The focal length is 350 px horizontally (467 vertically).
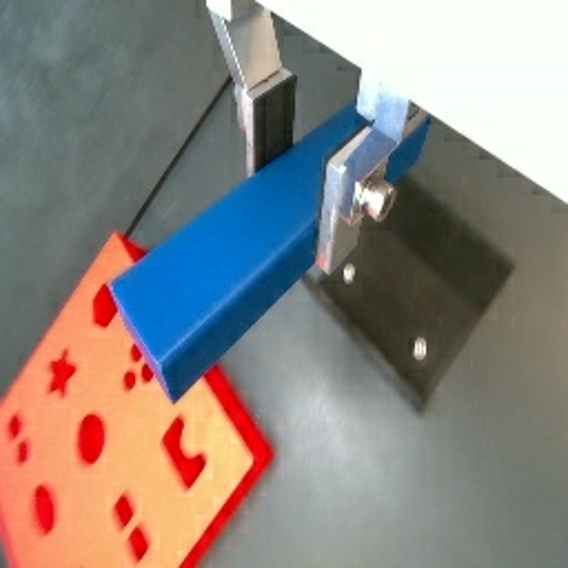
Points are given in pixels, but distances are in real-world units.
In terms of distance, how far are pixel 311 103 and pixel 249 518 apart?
0.31 m

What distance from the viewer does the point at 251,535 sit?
12.05 inches

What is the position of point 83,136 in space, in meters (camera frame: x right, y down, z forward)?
(-0.210, -0.122, 0.373)

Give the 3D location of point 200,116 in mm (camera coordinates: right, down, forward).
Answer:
(-89, -148, 403)

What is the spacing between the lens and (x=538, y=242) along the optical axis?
27.3cm

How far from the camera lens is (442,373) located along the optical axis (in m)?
0.27

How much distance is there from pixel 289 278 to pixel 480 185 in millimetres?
234

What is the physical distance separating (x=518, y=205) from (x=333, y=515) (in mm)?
245

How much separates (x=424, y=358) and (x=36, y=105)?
41.8 cm

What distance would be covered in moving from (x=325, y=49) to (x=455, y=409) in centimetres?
29.7

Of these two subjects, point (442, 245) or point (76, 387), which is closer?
point (442, 245)

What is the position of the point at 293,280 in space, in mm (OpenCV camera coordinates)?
(7, -2, 149)

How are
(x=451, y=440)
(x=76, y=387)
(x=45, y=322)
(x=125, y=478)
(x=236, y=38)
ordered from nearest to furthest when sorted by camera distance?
(x=236, y=38), (x=451, y=440), (x=125, y=478), (x=76, y=387), (x=45, y=322)

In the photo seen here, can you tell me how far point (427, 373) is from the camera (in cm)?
27.6

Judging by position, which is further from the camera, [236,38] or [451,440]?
[451,440]

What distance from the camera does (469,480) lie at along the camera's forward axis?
26.0 centimetres

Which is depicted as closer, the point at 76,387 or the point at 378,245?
the point at 378,245

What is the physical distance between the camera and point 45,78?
0.35 metres

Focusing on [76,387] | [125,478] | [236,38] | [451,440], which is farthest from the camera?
[76,387]

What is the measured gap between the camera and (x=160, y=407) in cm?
30.2

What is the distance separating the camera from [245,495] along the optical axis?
1.030 ft

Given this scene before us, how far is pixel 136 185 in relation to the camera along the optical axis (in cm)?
40.1

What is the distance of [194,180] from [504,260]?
31.1 centimetres
